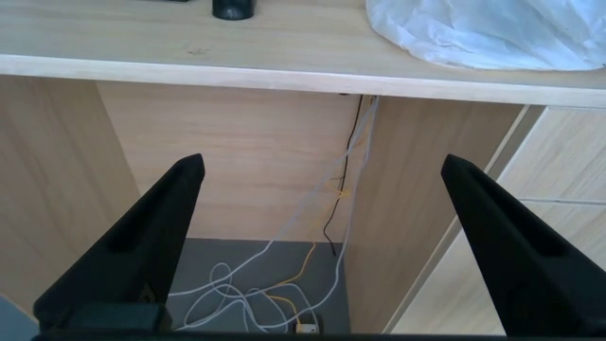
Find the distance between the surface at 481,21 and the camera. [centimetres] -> Somewhere near 31.9 centimetres.
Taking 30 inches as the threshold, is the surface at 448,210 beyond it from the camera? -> No.
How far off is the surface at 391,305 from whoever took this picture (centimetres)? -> The camera is 73.3 centimetres from the surface at 391,305.
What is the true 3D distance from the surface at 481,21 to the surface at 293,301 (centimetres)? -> About 108.1 centimetres apart.
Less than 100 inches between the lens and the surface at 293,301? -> Yes.
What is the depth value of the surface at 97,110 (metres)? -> Its depth is about 0.866 metres.
